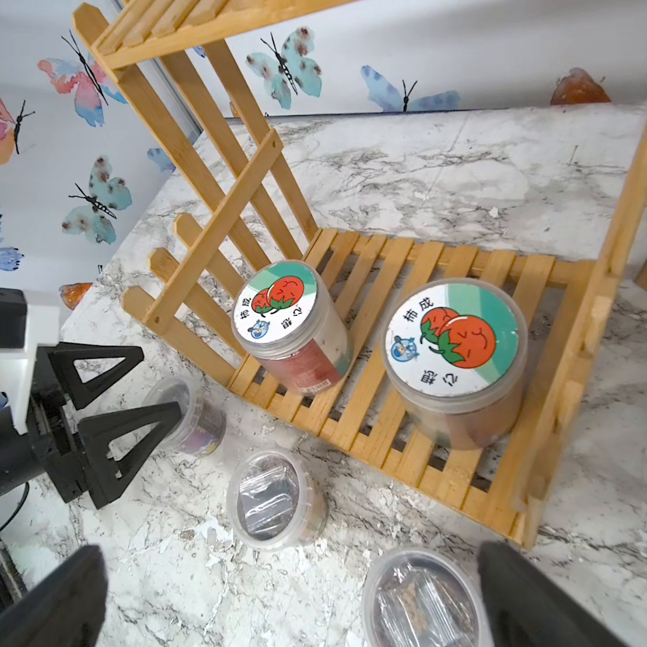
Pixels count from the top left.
1. How far ahead of your fingertips is the jar @ x=457, y=334, counting only the way the gripper faces? (in centimeters) Return JSON.
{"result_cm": 16}
2. What lateral correction lines the TCP up with the jar @ x=457, y=334? (in centimeters) Return JSON. Use signs: + is right.
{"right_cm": 11}
